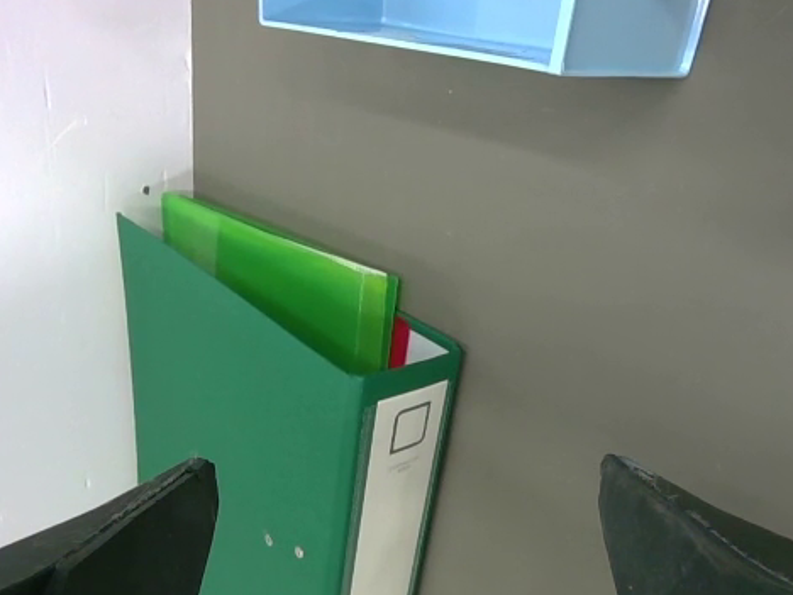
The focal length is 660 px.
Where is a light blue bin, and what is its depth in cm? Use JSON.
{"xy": [495, 33], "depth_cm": 28.2}
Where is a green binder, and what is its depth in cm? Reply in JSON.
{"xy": [326, 455], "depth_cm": 31.5}
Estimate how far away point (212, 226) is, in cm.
46.7
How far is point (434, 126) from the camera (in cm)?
32.0
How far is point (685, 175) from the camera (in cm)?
23.8
